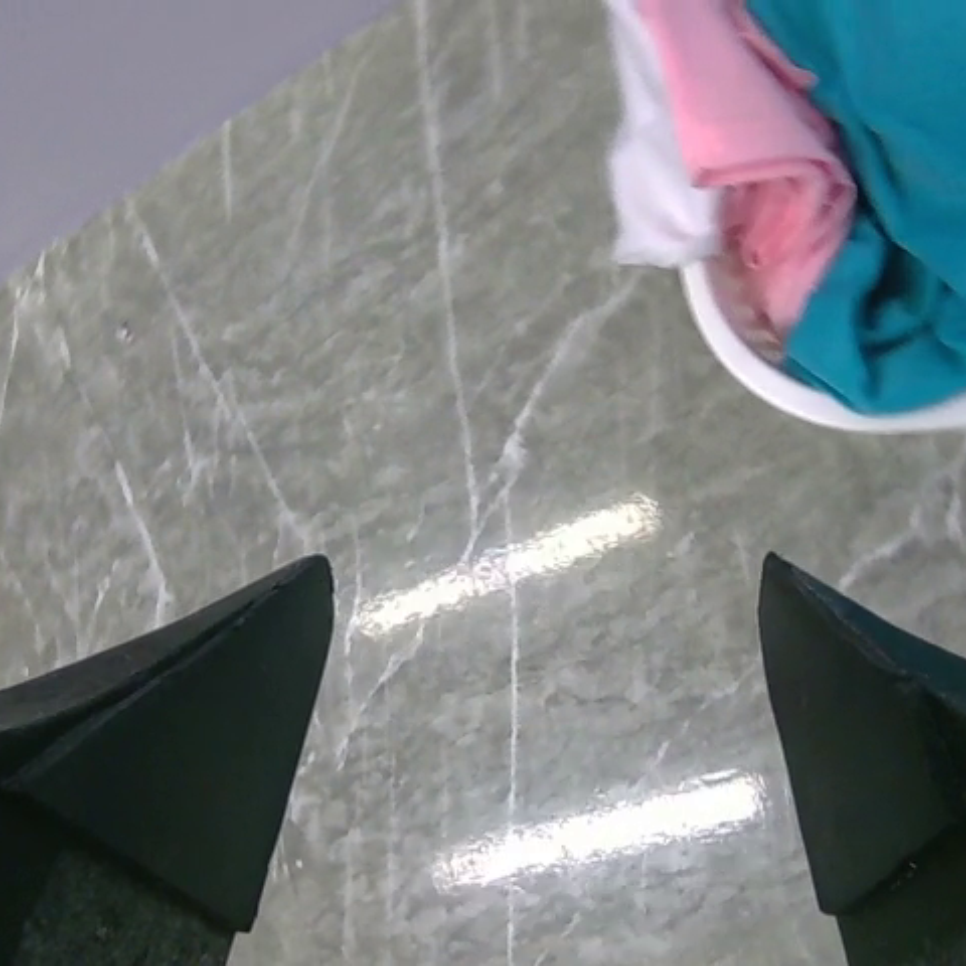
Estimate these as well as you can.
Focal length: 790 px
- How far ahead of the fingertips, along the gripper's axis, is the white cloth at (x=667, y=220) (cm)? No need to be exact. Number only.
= 18
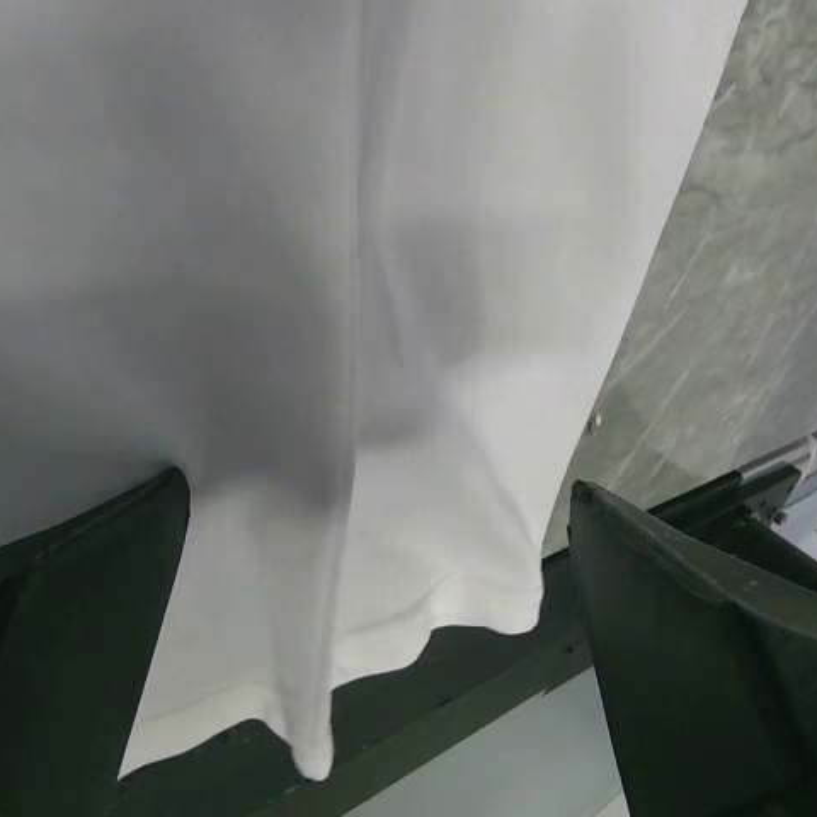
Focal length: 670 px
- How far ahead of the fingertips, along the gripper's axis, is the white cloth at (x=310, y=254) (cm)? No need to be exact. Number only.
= 3
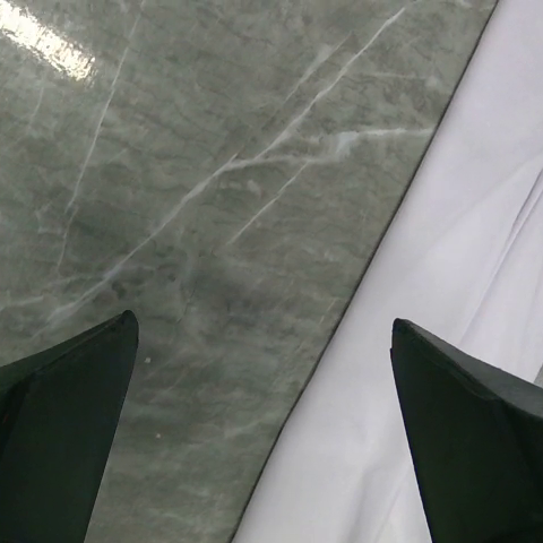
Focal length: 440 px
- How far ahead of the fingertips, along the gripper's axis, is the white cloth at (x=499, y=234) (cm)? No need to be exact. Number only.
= 14
